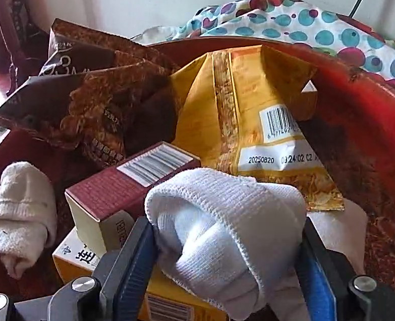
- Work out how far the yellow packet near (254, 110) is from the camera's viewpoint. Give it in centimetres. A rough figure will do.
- I'd estimate 17 cm.
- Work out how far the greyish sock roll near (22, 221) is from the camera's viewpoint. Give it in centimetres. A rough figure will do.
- I'd estimate 16 cm.
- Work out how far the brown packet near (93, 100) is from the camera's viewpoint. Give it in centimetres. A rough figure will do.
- I'd estimate 19 cm.
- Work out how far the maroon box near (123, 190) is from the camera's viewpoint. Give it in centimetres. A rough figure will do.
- I'd estimate 13 cm.
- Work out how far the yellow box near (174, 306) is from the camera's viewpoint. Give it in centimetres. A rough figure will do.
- I'd estimate 12 cm.
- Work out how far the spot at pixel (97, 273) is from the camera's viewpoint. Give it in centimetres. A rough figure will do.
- I'd estimate 9 cm.
